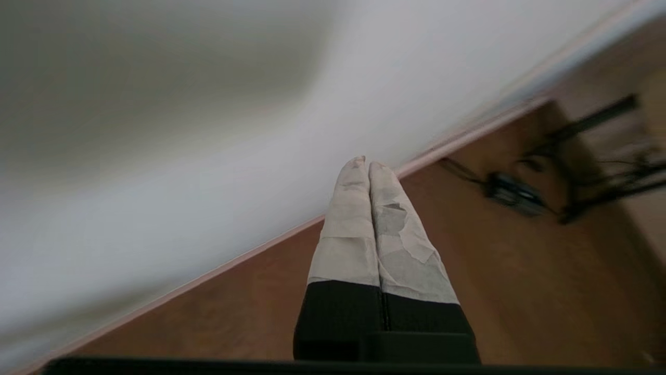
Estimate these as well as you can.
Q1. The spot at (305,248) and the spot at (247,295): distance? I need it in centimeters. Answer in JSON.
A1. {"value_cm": 19.6}

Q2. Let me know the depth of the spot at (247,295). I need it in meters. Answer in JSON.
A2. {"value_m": 0.827}

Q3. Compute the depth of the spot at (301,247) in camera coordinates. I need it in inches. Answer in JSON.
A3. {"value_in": 36.7}

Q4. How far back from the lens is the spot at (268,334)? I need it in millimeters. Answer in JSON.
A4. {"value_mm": 816}

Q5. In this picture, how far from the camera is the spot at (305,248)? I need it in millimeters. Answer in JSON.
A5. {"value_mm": 935}

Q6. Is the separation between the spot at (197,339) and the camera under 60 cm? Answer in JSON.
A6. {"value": false}

